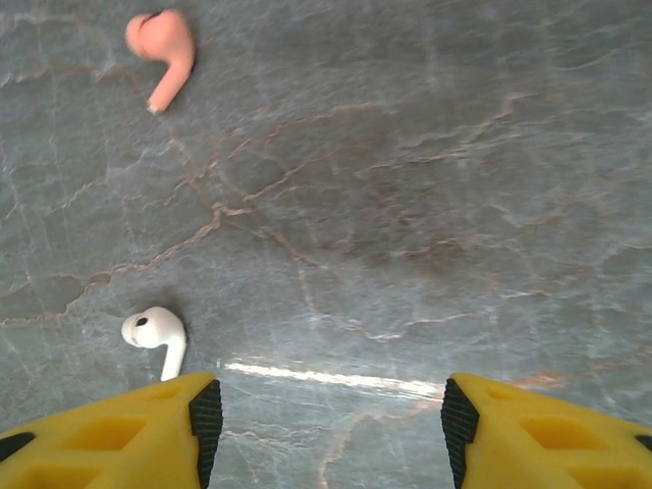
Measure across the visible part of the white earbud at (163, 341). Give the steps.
True span ≈ 2.6 cm
Edge pixels: (137, 313), (182, 362)
Apparent span = √((182 − 137)² + (362 − 313)²) = 67 px
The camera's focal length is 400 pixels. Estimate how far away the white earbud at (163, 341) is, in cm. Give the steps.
Distance from the camera = focal length × true span / apparent span = 400 × 2.6 / 67 = 15.5 cm
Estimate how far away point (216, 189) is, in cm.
14.6
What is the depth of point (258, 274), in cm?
14.9
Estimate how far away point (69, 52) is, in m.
0.146
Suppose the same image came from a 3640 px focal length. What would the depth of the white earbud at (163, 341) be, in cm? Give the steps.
Distance from the camera = focal length × true span / apparent span = 3640 × 2.6 / 67 = 141.3 cm
